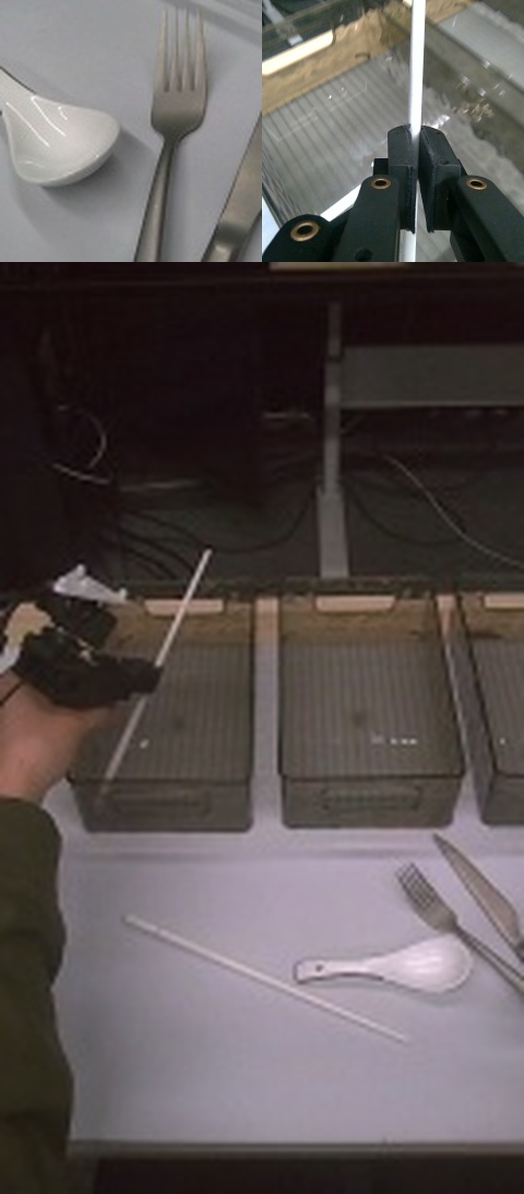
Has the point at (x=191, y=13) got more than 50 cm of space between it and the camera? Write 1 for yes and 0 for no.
0
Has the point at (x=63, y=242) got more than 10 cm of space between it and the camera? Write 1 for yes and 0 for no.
1
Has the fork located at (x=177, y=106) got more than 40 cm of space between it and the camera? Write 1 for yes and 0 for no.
0
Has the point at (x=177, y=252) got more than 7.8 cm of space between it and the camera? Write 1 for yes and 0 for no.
1
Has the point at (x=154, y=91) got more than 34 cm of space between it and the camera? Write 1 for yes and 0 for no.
0
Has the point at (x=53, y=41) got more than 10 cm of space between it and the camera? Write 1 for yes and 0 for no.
1
